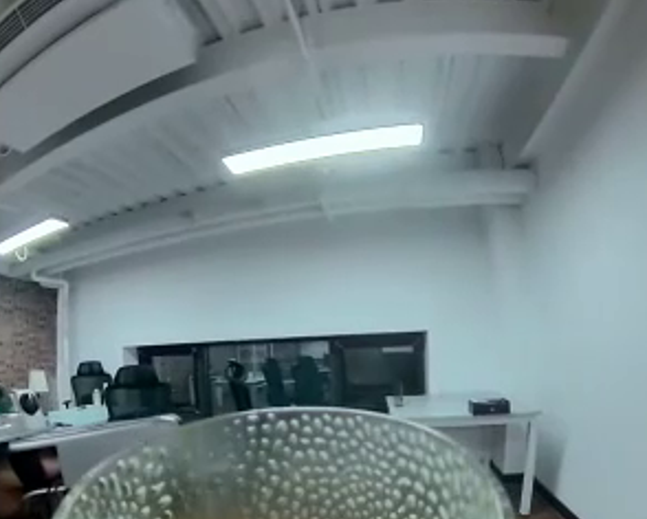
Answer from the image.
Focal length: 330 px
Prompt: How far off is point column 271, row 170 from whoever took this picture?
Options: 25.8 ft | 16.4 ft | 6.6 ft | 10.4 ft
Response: 10.4 ft

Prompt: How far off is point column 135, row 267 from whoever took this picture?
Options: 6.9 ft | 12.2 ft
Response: 12.2 ft

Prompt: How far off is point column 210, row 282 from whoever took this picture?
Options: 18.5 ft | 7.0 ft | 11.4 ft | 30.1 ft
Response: 11.4 ft

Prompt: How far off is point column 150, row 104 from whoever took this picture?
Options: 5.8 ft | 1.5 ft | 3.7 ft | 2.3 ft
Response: 5.8 ft

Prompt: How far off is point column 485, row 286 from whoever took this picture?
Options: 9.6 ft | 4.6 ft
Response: 9.6 ft

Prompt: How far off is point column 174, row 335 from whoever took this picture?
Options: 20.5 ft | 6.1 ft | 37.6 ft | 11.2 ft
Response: 11.2 ft

